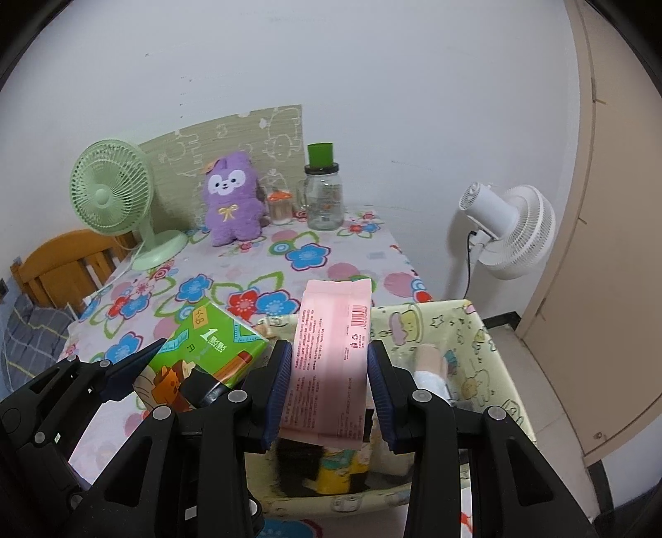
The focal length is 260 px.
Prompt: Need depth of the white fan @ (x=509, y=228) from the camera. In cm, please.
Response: 53.3 cm

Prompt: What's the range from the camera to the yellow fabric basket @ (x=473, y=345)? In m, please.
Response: 0.190 m

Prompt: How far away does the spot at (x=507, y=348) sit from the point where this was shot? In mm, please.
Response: 1058 mm

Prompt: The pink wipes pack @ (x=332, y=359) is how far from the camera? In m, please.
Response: 0.118 m

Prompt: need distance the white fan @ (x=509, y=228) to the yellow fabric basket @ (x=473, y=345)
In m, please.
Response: 0.525 m

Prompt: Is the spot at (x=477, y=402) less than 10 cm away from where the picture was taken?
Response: no

